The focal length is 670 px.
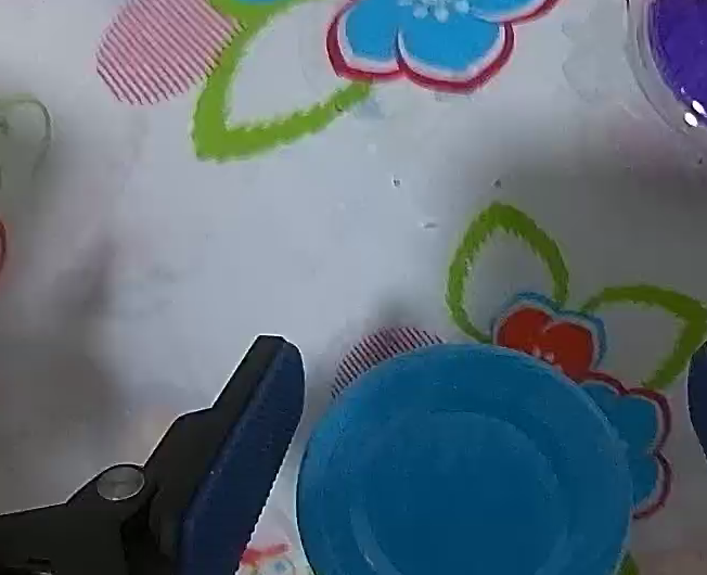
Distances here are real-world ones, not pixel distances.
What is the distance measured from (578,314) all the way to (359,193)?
75mm

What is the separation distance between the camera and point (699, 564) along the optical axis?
0.157 meters

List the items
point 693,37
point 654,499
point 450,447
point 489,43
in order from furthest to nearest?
1. point 489,43
2. point 693,37
3. point 654,499
4. point 450,447

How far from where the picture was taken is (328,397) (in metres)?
0.189

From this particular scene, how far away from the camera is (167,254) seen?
21.0cm

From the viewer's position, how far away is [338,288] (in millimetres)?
198

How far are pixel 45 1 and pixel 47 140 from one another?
7.5 centimetres

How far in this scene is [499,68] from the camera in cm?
21.0

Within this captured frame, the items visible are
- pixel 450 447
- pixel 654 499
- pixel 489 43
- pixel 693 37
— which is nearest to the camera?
pixel 450 447

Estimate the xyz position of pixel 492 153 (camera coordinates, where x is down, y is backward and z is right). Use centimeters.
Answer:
(-4.2, -20.1, 4.3)

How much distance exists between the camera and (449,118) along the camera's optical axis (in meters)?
0.207

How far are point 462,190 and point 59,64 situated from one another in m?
0.171

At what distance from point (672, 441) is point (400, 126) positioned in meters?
0.128

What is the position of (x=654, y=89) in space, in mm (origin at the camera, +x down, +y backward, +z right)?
(-64, -197, 98)

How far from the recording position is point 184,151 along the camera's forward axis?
22.0 cm

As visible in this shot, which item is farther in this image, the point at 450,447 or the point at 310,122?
the point at 310,122

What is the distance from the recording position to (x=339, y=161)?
0.209 meters

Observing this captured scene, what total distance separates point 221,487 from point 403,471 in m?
0.038

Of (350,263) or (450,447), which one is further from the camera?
(350,263)

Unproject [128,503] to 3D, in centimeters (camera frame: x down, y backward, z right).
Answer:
(2.8, -8.0, -3.0)

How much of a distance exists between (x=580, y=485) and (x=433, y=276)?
0.095 metres

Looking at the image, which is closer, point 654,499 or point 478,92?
point 654,499

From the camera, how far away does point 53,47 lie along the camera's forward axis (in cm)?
24.6
